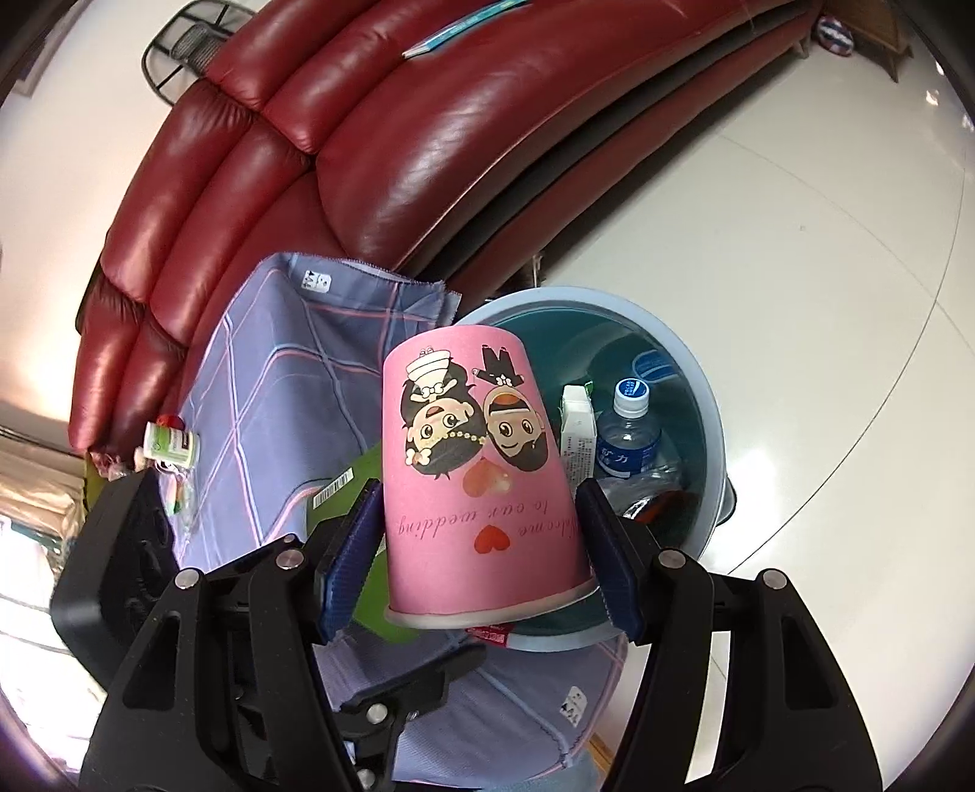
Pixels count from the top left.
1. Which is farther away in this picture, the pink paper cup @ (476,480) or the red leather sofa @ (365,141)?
the red leather sofa
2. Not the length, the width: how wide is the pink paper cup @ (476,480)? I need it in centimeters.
5.2 cm
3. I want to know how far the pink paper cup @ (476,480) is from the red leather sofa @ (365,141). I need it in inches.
27.3 in
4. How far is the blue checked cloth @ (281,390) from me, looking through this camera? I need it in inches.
11.8 in
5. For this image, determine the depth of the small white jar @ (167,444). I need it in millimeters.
379 mm
